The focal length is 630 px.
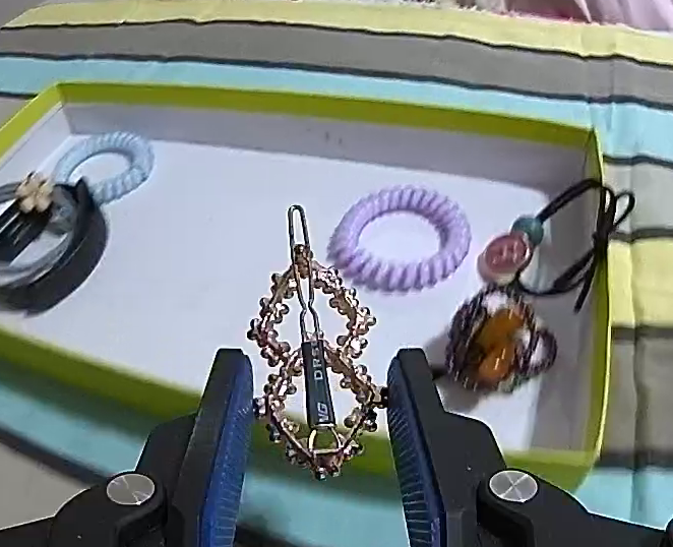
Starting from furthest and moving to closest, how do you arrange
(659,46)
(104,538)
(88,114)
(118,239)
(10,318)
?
(659,46), (88,114), (118,239), (10,318), (104,538)

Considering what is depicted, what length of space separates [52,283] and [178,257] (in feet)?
0.177

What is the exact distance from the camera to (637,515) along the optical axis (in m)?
0.166

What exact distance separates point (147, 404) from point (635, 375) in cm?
16.6

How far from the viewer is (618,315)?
0.218 metres

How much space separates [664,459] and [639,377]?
32 mm

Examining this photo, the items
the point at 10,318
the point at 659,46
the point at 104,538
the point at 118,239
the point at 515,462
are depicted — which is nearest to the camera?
the point at 104,538

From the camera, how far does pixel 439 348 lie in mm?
216

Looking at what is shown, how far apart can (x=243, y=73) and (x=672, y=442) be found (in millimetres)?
299

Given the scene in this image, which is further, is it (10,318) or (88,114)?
(88,114)

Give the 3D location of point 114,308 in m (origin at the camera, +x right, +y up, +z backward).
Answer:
(-0.088, -0.015, -0.238)

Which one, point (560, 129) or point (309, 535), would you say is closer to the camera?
point (309, 535)

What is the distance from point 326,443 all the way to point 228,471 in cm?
3.8

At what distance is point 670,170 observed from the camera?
0.265 metres

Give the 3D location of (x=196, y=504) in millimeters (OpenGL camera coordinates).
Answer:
(-19, -32, -80)

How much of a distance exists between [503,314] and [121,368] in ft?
0.384

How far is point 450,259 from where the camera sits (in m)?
0.235

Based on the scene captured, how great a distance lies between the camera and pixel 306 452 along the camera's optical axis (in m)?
0.123

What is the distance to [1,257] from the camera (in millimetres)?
247

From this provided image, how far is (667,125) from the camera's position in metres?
0.288

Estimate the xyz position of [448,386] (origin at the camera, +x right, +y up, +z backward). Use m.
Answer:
(0.038, -0.038, -0.206)

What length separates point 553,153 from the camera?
255 millimetres

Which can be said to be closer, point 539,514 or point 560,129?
point 539,514
